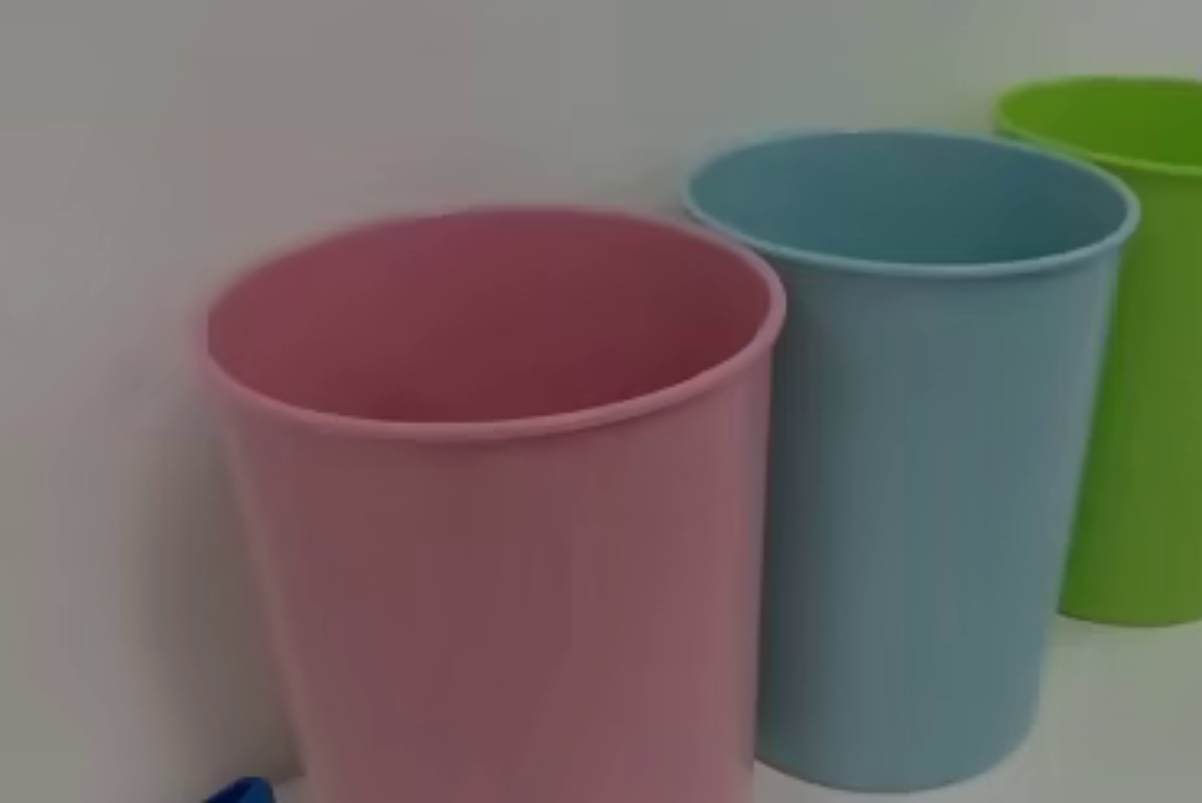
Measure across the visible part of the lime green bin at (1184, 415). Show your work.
True span ≈ 26.1 cm
Edges: (1184, 82), (1184, 619)
Span in pixels = 619 − 82 = 537 px
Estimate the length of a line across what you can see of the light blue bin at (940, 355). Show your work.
True span ≈ 26.6 cm
Edges: (911, 131), (911, 788)
Span in pixels = 788 − 131 = 657 px
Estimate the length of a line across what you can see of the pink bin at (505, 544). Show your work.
True span ≈ 14.2 cm
Edges: (271, 617), (755, 617)
Span in pixels = 755 − 271 = 484 px
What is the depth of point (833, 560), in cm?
45.1
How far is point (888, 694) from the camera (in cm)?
48.0
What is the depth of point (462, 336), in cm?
44.1
